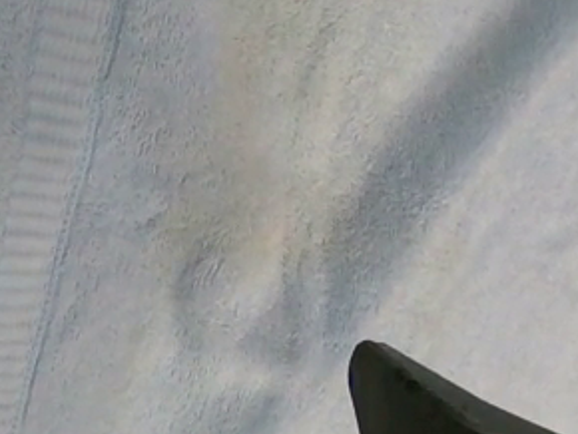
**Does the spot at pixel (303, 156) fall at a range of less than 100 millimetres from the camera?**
no

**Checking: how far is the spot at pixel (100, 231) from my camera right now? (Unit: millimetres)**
approximately 239 millimetres

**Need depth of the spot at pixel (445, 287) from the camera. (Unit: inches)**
approximately 13.3 inches

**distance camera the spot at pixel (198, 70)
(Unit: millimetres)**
approximately 235 millimetres

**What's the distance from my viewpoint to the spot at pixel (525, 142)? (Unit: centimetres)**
approximately 33.3 centimetres

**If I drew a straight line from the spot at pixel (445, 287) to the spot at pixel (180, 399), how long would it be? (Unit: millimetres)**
approximately 125 millimetres

